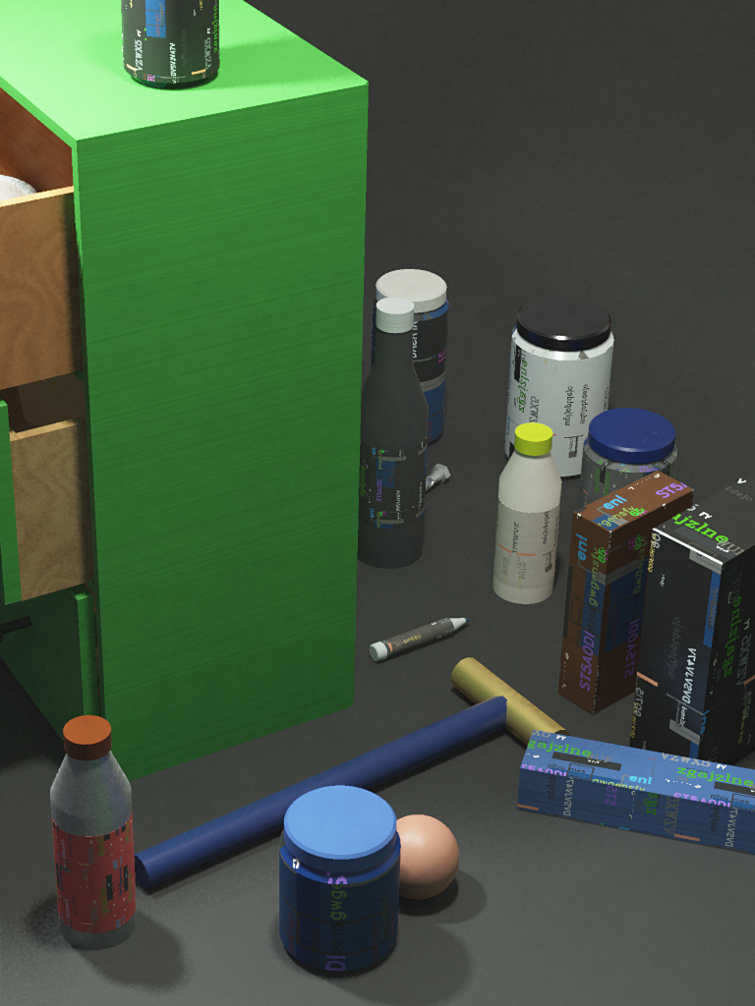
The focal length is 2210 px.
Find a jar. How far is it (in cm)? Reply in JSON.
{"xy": [339, 878], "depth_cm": 140.1}
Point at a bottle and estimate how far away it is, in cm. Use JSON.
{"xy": [527, 519], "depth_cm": 177.1}
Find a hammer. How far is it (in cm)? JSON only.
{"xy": [356, 771], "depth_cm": 158.6}
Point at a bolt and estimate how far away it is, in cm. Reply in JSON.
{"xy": [436, 475], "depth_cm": 196.1}
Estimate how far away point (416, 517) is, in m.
1.839
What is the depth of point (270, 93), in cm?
140.9
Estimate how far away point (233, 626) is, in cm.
158.8
